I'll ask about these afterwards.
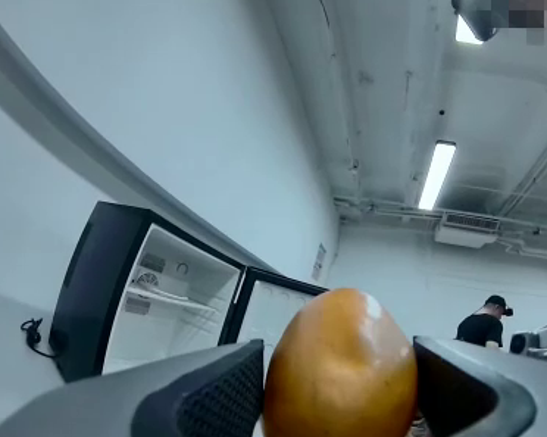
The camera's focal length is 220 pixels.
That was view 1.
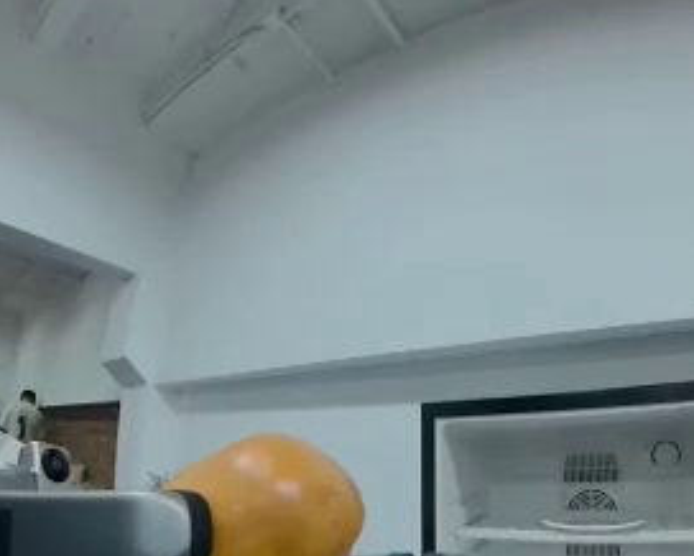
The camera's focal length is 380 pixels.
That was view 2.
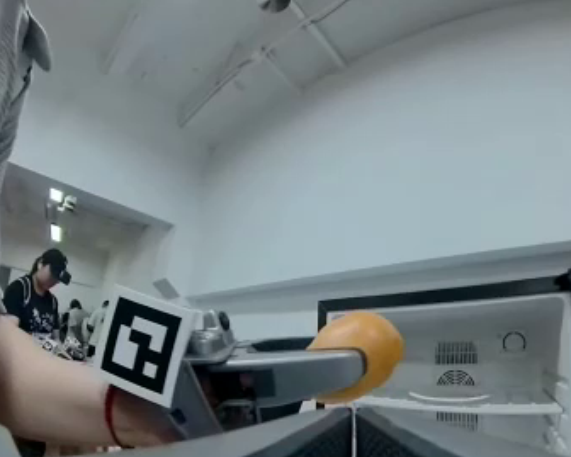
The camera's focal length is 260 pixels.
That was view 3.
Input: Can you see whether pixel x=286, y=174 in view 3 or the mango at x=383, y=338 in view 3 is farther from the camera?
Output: pixel x=286, y=174 in view 3
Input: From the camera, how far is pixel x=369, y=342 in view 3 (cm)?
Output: about 17 cm
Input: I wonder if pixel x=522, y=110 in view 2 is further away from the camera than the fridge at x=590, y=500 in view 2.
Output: yes
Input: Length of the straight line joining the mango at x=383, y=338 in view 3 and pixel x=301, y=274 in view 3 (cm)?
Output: about 123 cm
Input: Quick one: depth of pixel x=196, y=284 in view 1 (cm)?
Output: about 85 cm
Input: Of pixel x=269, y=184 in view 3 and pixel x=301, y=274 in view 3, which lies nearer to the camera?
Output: pixel x=301, y=274 in view 3
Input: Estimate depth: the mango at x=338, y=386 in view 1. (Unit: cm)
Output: about 6 cm
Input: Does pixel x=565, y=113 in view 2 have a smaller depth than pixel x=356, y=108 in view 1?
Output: yes
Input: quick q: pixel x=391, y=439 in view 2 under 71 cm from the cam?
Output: no
